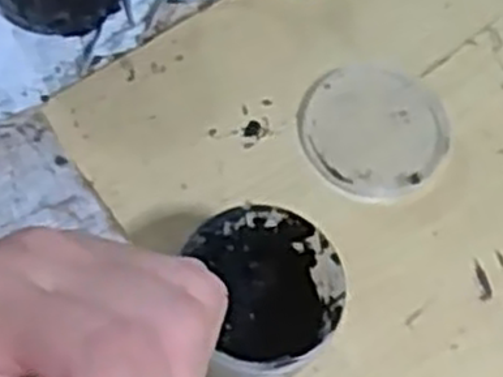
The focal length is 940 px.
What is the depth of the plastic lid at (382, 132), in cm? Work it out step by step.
Endpoints: (297, 132), (450, 132)
True span ≈ 9.0 cm
Span in pixels = 450 − 297 = 153 px
Depth = focal length × true span / span in pixels = 940 × 9.0 / 153 = 55.3 cm
